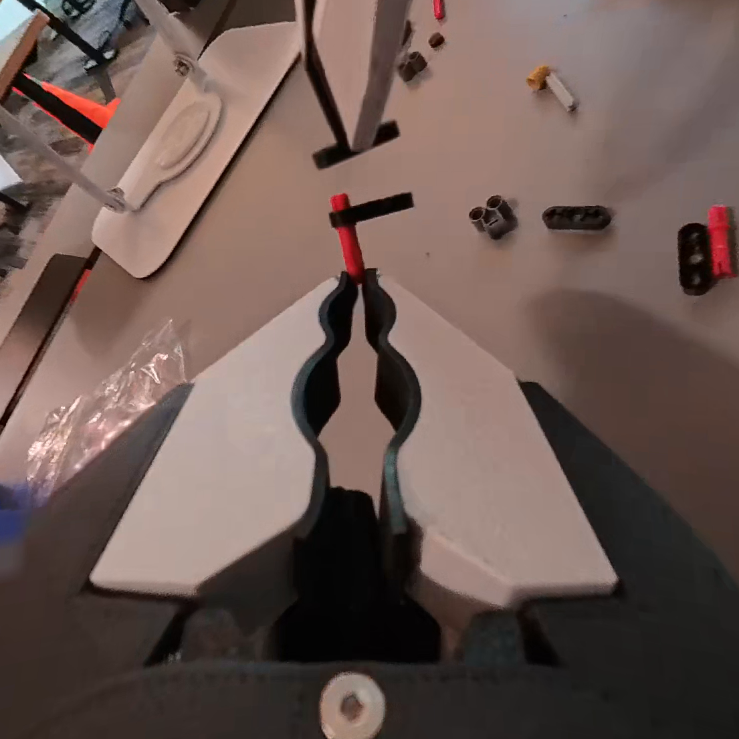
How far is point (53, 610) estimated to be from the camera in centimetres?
6.2

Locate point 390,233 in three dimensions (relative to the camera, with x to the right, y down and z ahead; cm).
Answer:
(0.8, -6.6, 25.1)

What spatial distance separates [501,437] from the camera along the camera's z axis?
3.35 inches

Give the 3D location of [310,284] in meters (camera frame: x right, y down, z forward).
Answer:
(-0.032, -0.045, 0.272)

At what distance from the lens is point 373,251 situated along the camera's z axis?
25.2 centimetres

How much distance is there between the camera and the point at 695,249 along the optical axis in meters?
0.17

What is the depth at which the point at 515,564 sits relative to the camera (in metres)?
0.07

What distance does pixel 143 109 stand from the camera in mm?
533

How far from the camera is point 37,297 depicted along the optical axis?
1.648 feet

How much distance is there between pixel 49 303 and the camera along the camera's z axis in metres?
0.48

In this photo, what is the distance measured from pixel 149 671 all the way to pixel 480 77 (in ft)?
0.90

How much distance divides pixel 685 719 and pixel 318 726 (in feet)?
0.12

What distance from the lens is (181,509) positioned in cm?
7.3

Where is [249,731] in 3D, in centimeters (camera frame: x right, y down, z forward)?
(-1.1, 3.2, 5.0)
